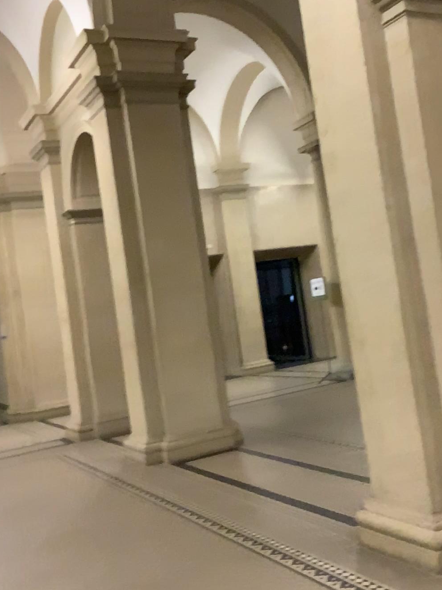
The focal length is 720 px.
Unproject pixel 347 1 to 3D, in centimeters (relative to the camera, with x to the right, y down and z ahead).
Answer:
(73, -170, 404)

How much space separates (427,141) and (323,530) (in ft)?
8.24

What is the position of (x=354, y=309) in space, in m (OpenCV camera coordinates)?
(0.80, 0.09, 4.28)

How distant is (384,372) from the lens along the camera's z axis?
4.15 m

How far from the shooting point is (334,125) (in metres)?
4.25

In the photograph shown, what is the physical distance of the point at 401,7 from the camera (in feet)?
12.9

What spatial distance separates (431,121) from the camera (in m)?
3.86

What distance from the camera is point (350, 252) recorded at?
4.22 metres

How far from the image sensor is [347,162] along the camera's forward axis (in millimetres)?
4171

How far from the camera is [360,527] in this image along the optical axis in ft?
14.9

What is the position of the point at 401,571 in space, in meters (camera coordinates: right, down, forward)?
(0.95, 1.45, 3.80)

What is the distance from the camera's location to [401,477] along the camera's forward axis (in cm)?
413

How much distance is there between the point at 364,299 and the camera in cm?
419
